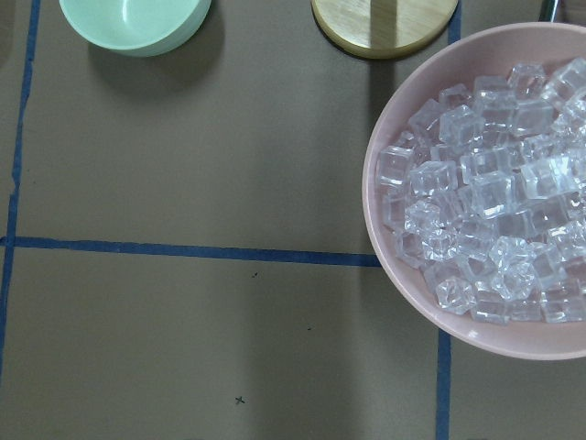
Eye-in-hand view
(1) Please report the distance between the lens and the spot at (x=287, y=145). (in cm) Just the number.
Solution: 37.5
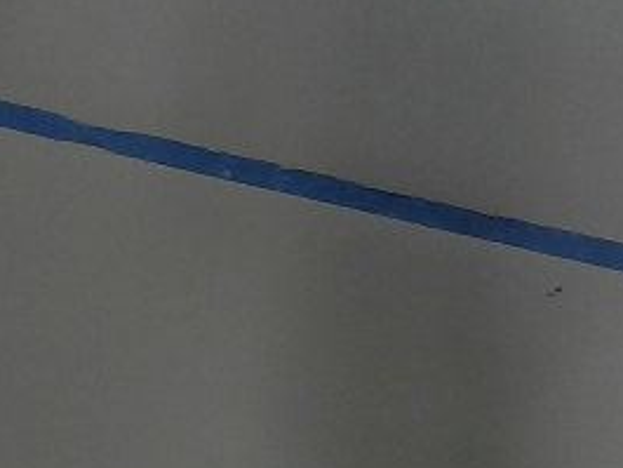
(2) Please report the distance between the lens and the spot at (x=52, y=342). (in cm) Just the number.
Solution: 43.4
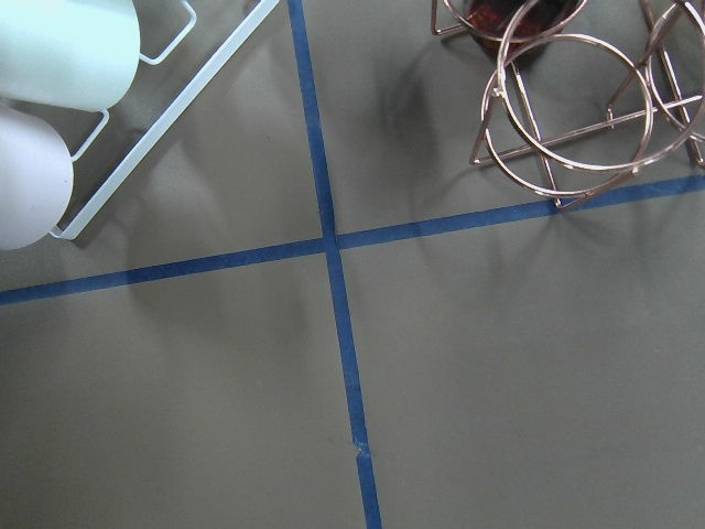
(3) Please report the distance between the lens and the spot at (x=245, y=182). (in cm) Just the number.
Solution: 34.8
